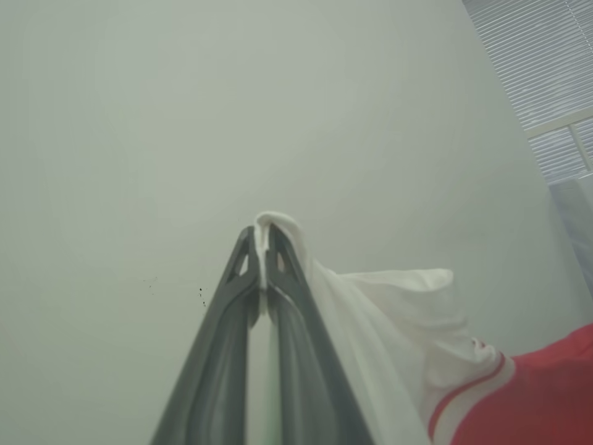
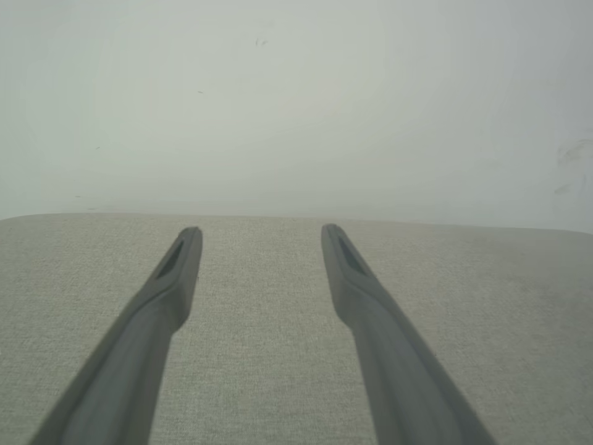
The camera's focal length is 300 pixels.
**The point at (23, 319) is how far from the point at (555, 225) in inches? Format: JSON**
{"answer_in": 42.6}

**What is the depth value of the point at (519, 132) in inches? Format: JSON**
{"answer_in": 26.5}

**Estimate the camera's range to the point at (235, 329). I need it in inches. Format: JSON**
{"answer_in": 10.4}

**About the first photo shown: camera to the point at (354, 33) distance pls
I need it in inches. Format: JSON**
{"answer_in": 31.6}

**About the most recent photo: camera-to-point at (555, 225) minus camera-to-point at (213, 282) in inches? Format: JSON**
{"answer_in": 19.9}

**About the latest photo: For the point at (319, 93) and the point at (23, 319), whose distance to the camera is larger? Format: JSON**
{"answer": "point at (319, 93)"}

